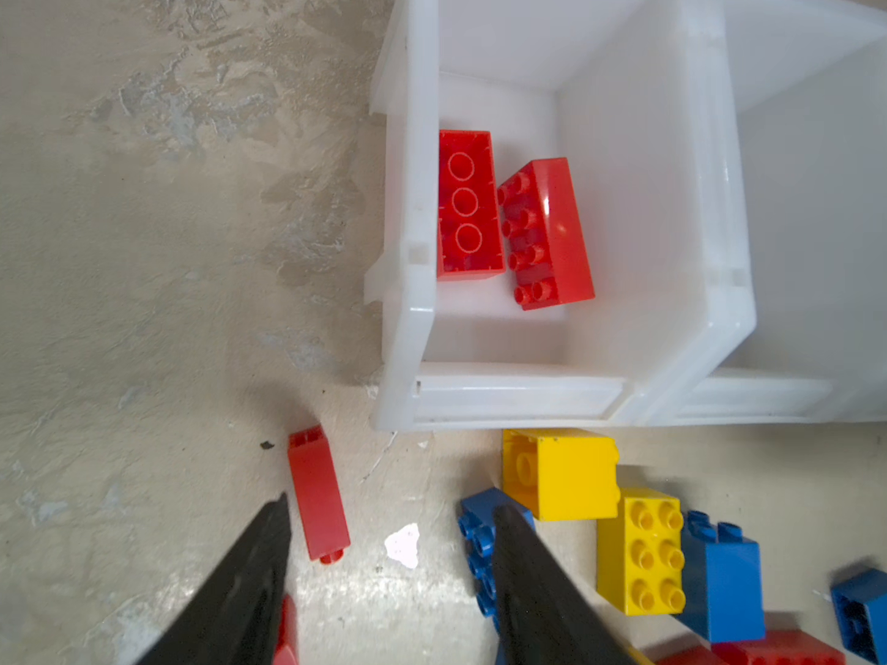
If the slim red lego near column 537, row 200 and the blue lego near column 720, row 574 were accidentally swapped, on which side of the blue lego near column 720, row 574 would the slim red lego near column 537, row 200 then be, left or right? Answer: right
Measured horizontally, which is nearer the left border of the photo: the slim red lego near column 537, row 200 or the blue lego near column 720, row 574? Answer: the slim red lego
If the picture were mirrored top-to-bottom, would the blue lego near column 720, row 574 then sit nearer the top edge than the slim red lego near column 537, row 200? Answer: yes
